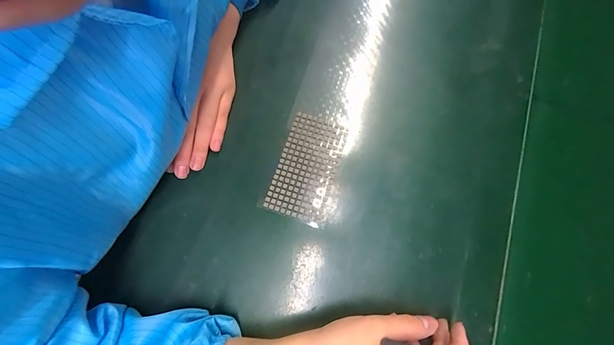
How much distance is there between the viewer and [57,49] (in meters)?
0.12

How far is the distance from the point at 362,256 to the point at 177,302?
178mm

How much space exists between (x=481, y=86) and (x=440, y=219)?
0.16m

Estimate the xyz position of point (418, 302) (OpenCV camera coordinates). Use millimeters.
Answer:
(101, 117, 264)

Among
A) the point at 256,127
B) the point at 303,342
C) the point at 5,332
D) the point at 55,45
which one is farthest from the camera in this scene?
the point at 256,127

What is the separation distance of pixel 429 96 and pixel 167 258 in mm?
314

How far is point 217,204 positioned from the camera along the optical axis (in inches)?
11.59

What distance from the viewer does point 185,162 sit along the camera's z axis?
292mm

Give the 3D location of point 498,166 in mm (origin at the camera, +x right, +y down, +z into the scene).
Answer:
(194, -6, 297)

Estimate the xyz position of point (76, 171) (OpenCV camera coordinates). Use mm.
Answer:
(-144, -1, 183)

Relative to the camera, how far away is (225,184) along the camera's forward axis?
29.8 centimetres

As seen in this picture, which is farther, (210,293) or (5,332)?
(210,293)

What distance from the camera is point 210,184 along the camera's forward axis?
29.8cm

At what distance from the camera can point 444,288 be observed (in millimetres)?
268

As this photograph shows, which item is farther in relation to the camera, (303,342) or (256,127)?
(256,127)

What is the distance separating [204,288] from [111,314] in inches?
2.90

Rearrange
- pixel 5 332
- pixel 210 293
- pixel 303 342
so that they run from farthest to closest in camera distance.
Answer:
pixel 210 293, pixel 303 342, pixel 5 332

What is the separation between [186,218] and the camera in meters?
0.29

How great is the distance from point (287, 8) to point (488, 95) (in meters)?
0.25

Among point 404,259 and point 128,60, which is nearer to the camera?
point 128,60

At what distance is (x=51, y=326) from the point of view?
0.20m

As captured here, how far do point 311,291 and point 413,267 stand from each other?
0.321 feet

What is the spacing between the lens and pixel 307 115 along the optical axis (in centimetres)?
30.7
